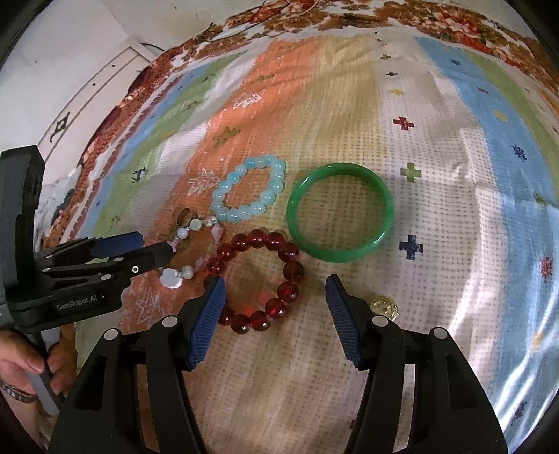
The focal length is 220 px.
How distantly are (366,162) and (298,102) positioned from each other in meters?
0.122

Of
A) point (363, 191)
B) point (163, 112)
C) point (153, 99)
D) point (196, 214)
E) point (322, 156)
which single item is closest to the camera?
point (363, 191)

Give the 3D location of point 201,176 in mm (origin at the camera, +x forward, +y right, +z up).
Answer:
(209, -80, 54)

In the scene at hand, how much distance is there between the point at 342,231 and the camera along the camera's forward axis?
0.135 m

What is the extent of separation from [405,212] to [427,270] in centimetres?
4.1

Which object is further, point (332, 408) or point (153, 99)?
point (153, 99)

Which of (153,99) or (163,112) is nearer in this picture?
(163,112)

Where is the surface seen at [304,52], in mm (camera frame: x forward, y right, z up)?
(275, 45, 304)

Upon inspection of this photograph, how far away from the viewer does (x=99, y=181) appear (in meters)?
0.347

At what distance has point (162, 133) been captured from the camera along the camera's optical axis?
0.299m

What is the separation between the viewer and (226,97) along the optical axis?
0.275m

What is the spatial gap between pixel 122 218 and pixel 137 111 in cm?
45.8

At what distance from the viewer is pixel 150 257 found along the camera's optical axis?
13.1 cm

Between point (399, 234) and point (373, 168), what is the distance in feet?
0.177

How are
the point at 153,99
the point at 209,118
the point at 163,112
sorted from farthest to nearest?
the point at 153,99, the point at 163,112, the point at 209,118

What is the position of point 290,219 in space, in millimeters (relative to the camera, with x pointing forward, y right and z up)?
(148, 8, 7)

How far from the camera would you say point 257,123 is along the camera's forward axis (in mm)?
216

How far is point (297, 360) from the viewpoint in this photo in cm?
10.9

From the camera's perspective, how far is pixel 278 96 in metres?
0.231

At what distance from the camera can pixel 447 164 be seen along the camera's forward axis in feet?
0.398

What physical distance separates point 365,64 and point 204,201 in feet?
0.915

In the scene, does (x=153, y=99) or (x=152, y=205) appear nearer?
(x=152, y=205)

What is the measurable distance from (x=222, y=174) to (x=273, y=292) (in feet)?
0.407
